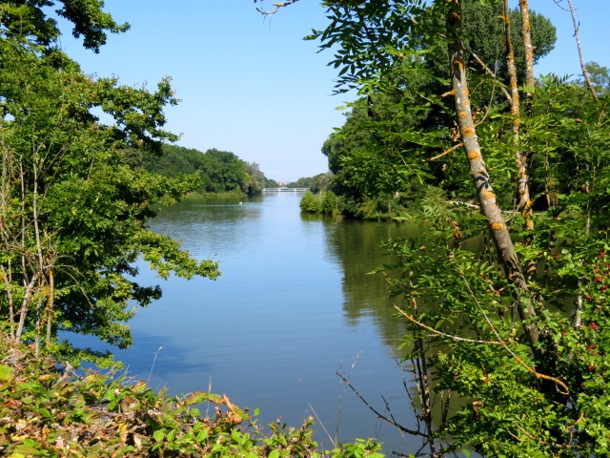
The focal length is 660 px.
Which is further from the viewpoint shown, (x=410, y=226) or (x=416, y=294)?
(x=410, y=226)

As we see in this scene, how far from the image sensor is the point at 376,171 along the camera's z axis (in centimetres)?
545

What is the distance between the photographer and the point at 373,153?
529cm

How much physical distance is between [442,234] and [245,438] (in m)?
2.55

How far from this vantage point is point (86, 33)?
17.4 m

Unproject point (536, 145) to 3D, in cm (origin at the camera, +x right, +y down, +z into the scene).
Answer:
(187, -68, 531)

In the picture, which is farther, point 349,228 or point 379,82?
point 349,228

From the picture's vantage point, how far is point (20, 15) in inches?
558

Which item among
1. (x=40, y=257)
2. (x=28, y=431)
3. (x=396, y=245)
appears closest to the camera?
(x=28, y=431)

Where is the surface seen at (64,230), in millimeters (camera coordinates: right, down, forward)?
(-3599, 21, 9805)

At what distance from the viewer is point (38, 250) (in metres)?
7.60

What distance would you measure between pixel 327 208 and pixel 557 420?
225 ft

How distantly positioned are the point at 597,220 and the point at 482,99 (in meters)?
2.25

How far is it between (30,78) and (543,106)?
28.9ft

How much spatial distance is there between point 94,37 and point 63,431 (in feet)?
53.0

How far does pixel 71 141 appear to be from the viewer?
10.5 m

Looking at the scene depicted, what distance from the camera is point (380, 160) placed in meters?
5.38

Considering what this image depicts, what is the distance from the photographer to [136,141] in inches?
647

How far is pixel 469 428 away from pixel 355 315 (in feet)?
56.2

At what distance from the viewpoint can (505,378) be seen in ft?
15.4

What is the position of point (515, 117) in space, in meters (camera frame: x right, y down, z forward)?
(1.71, -0.91, 5.35)

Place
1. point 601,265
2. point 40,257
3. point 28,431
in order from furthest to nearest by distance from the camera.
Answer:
point 40,257, point 601,265, point 28,431

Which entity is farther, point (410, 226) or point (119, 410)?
point (410, 226)
